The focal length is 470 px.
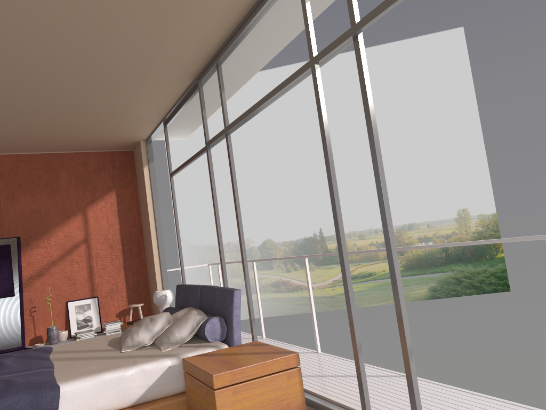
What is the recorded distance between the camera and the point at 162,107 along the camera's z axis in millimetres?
5999

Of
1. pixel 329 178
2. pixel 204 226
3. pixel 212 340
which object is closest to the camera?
pixel 329 178

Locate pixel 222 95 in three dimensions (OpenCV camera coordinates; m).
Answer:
(-0.50, -1.09, 4.69)

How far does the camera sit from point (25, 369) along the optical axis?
3429 millimetres

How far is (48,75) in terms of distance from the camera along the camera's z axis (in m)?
4.58

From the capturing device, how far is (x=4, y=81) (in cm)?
460

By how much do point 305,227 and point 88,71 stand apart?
19745 millimetres

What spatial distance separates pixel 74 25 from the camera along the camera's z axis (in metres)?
3.73

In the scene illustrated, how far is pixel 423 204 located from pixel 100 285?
18240 mm

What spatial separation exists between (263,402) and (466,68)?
2323 cm

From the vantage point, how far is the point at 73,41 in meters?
3.98

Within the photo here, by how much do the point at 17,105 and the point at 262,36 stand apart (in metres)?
2.92

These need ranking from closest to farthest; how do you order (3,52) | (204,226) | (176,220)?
(3,52)
(176,220)
(204,226)

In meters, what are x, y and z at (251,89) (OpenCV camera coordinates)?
(-1.14, -6.09, 24.95)

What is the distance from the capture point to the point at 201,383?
2844 mm

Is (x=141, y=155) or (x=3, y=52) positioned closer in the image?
(x=3, y=52)

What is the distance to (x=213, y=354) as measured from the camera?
10.4ft

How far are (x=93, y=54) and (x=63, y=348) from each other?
8.80 ft

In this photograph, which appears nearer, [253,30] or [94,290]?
[253,30]

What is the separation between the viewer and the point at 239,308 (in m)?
3.62

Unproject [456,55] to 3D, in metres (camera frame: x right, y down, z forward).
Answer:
(8.83, -7.17, 22.74)

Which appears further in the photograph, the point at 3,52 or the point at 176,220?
the point at 176,220

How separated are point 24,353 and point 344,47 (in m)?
3.68
